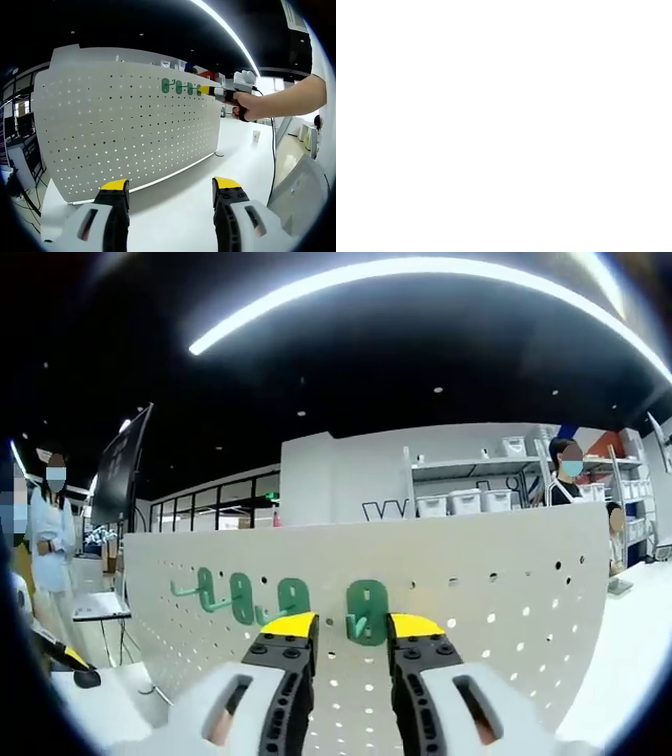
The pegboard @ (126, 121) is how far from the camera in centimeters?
25.8
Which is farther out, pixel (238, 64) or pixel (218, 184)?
pixel (238, 64)
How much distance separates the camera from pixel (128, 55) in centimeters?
231.1
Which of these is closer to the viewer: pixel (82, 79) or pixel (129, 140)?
pixel (82, 79)
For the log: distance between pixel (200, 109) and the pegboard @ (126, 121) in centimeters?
28.4
